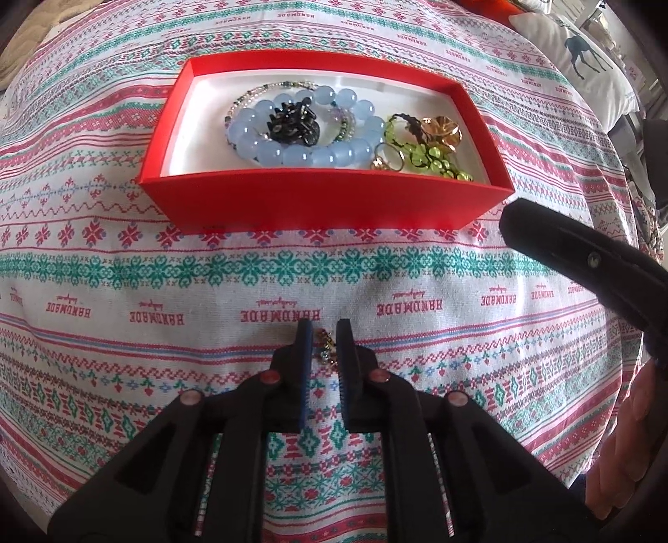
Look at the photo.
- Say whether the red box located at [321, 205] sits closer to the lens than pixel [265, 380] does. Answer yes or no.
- No
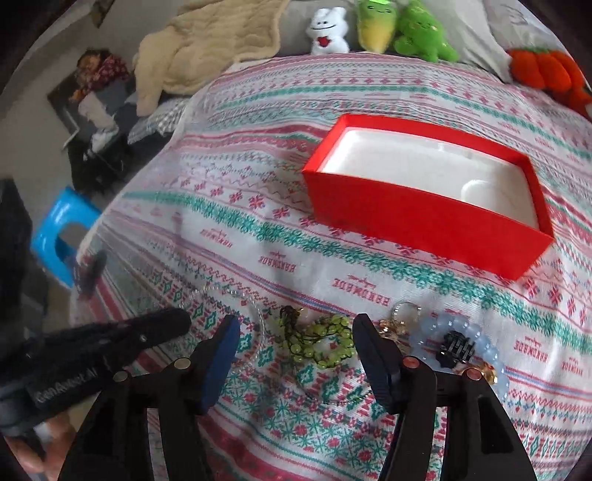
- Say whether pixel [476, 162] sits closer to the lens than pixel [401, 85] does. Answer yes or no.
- Yes
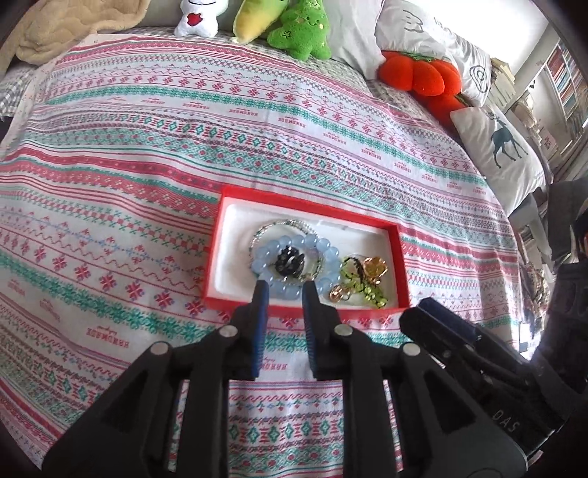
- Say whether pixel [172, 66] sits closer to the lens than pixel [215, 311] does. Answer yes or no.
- No
